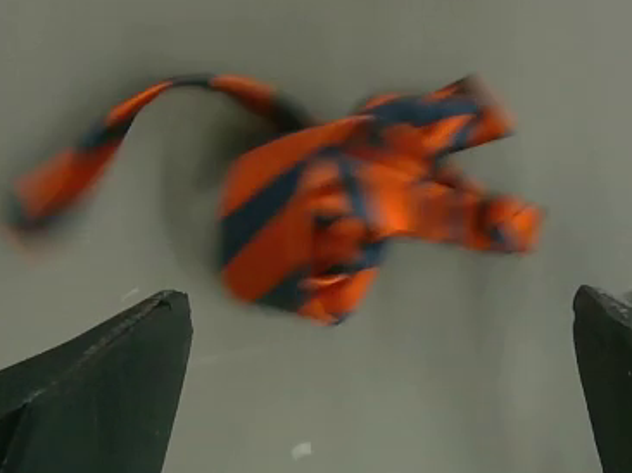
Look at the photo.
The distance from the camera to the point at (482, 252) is 19.5 inches.
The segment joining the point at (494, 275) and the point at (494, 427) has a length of 4.5 inches.
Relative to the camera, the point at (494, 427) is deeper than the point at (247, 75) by 4.0 inches.
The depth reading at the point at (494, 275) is 19.7 inches.
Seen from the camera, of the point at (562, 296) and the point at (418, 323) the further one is the point at (562, 296).
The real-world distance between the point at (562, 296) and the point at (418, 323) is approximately 6.1 inches.
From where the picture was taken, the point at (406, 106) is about 16.8 inches away.
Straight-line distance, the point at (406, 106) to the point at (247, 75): 4.0 inches.
